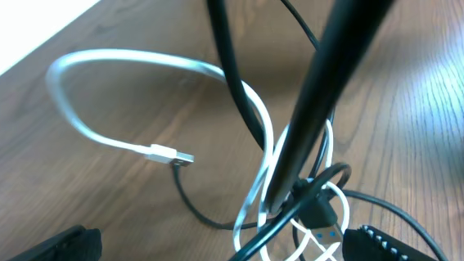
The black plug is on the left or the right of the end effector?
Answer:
Right.
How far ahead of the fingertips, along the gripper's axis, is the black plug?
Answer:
Estimated 6.3 cm.
